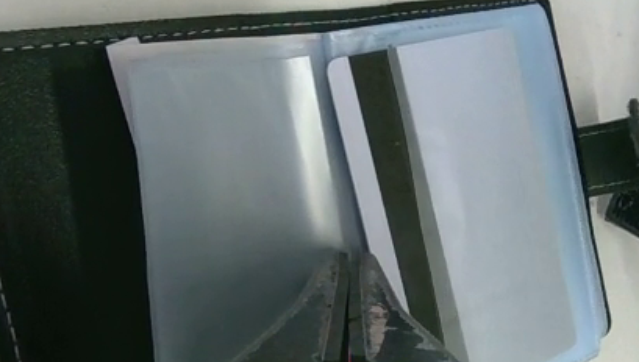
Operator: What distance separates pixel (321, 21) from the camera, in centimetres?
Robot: Pixel (321, 21) sits about 15.6 centimetres away.
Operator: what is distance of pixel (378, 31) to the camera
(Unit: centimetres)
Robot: Looks like 15.5 centimetres.
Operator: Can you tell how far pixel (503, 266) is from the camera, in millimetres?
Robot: Roughly 165 millimetres from the viewpoint.
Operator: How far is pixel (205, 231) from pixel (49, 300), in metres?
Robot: Roughly 0.030 metres.
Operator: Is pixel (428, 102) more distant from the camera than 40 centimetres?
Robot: no
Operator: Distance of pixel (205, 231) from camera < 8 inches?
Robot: yes
